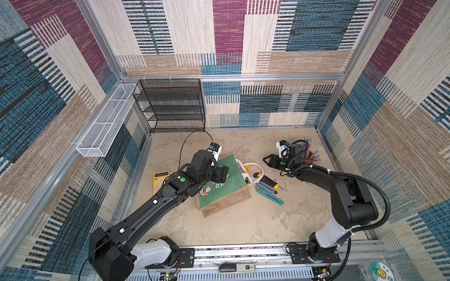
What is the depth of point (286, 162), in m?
0.83
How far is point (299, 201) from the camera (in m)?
0.91
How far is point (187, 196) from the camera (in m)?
0.53
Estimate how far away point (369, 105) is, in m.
0.82
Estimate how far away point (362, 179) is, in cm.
47.4
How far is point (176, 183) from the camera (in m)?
0.53
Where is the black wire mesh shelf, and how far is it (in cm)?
(167, 105), 111.4 cm
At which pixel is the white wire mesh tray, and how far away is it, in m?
(125, 94), 0.937 m
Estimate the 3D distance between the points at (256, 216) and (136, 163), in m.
0.79
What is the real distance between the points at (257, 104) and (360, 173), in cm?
66.9
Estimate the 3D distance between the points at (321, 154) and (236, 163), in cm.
43.4
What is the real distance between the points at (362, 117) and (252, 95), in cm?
57.4
